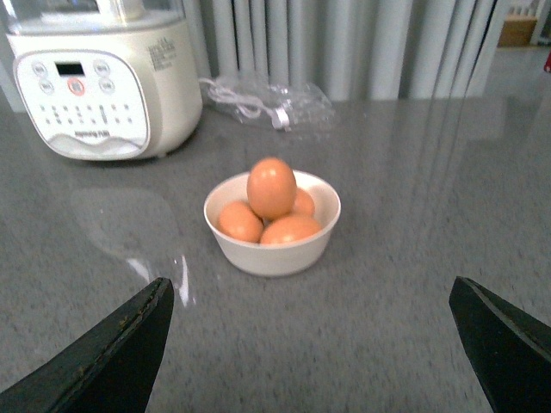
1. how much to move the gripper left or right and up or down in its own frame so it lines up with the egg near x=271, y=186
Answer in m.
0.01 m to the left, then 0.05 m down
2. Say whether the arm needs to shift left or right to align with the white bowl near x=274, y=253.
left
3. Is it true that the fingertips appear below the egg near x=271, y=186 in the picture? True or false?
true
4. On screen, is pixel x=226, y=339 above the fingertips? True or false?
false
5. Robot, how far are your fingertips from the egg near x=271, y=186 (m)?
approx. 0.18 m
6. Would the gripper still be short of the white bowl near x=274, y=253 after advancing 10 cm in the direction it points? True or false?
true
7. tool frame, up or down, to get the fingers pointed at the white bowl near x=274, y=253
down
